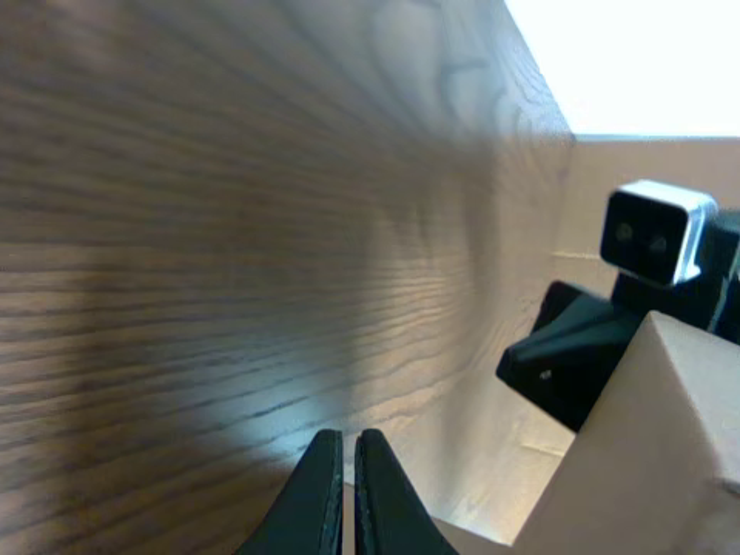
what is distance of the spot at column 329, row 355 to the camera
10.3 in, roughly.
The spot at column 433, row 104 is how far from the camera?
About 13.2 in.
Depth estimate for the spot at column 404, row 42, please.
Estimated at 11.2 in.
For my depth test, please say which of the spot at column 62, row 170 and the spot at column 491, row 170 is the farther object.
The spot at column 491, row 170, it's more distant.
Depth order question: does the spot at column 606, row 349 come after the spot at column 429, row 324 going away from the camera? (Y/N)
N
